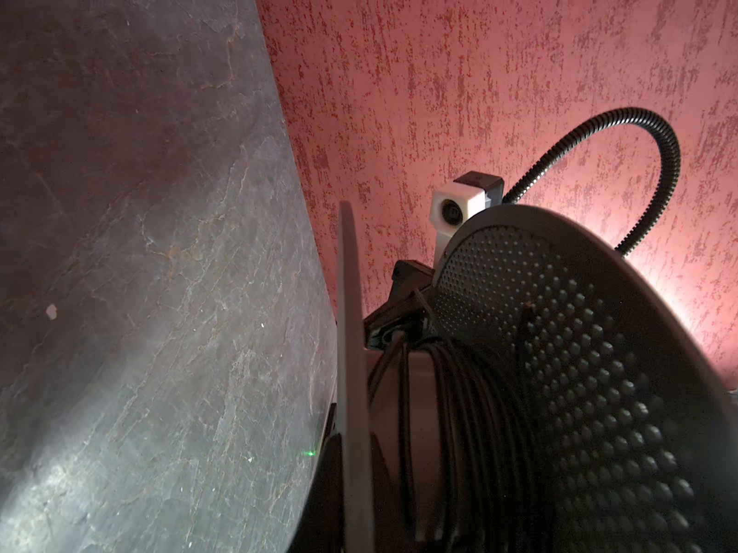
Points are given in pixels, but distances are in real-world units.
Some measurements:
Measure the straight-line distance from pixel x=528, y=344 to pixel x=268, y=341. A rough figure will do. Roughly 35 centimeters
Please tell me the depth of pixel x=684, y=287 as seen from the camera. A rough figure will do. Roughly 70 centimeters
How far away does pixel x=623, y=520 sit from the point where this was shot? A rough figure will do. Roughly 8 centimeters
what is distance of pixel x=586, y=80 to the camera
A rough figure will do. Roughly 53 centimeters
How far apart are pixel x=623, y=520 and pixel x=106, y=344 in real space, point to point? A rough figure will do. Roughly 25 centimeters
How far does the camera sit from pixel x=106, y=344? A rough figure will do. Roughly 19 centimeters
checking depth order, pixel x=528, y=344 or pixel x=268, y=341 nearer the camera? Pixel x=528, y=344
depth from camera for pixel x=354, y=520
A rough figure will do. Roughly 6 centimeters
